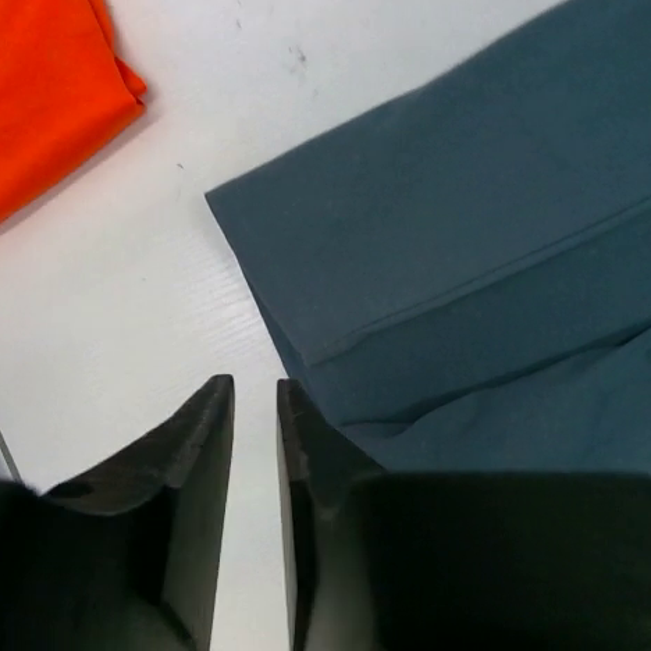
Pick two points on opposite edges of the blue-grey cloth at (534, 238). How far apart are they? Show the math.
Actual size ≈ 16.9 cm
Opposite edges: (454, 69), (589, 352)
Size in pixels = √((589 − 454)² + (352 − 69)²) = 314 px
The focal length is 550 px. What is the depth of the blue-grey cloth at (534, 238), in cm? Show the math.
Depth = focal length × actual size ÷ size in pixels = 550 × 16.9 ÷ 314 = 29.6 cm
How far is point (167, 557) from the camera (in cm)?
9.2
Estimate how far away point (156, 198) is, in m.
0.339
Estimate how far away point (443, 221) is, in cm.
29.7
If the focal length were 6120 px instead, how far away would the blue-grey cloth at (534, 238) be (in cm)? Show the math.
Depth = focal length × actual size ÷ size in pixels = 6120 × 16.9 ÷ 314 = 329.4 cm
